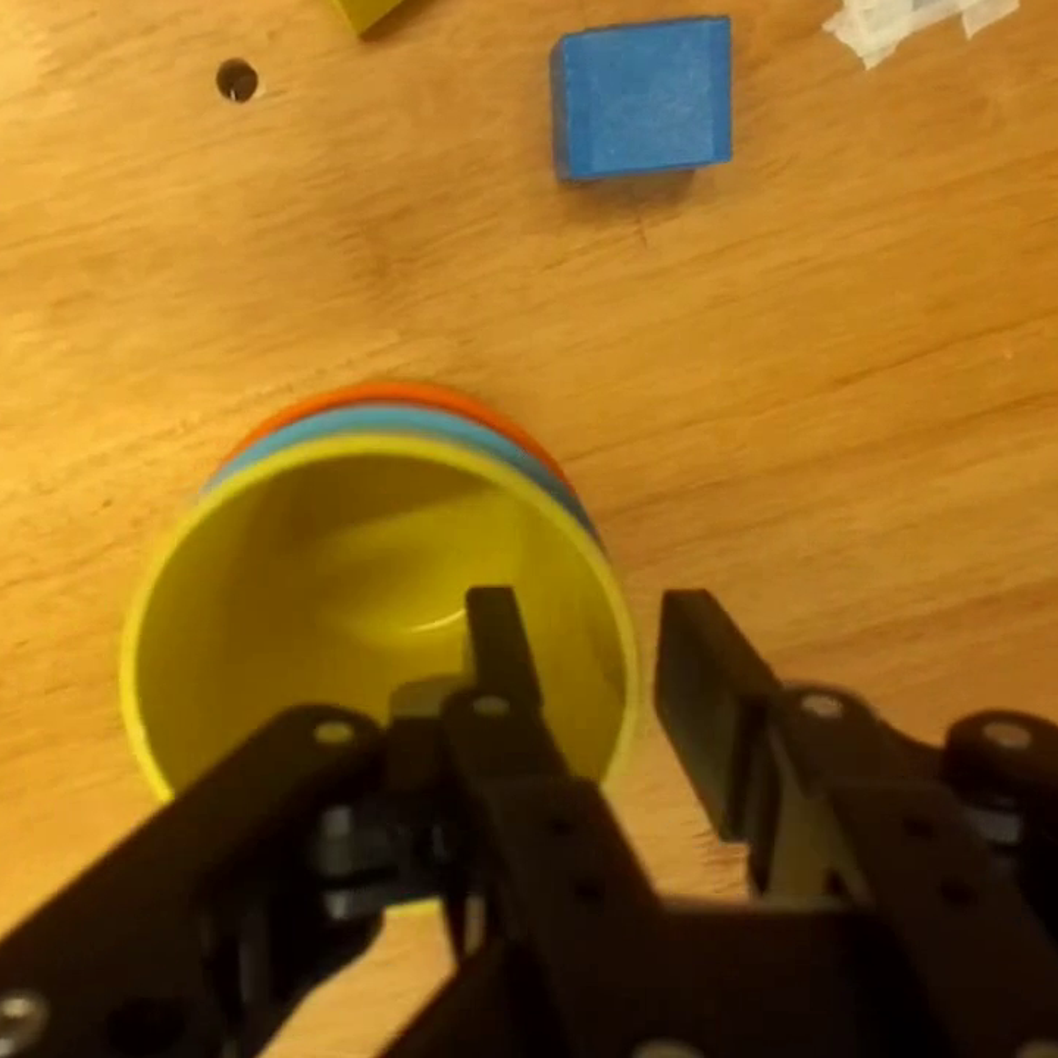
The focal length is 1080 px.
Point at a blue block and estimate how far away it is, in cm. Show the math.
Location: (645, 100)
Edges: (551, 108), (731, 89)
Size in the image = √((731 − 551)² + (108 − 89)²) = 181 px
True size ≈ 3.7 cm
Distance = focal length × true size / size in the image = 1080 × 3.7 / 181 = 22.1 cm
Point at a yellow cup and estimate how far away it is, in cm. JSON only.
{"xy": [299, 587], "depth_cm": 24.7}
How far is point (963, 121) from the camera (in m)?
0.25
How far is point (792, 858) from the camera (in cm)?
11.9
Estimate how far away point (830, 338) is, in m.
0.27
